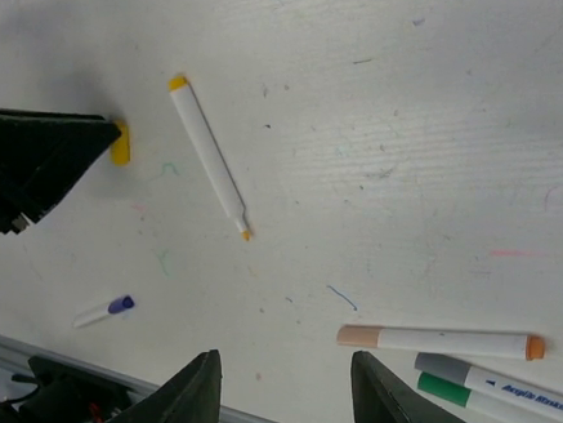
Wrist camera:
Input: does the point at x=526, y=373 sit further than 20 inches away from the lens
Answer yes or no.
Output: No
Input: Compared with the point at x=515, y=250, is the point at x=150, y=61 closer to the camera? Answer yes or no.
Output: No
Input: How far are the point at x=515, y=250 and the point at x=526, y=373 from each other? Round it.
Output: 3 inches
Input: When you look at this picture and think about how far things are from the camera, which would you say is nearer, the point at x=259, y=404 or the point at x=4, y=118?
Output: The point at x=4, y=118
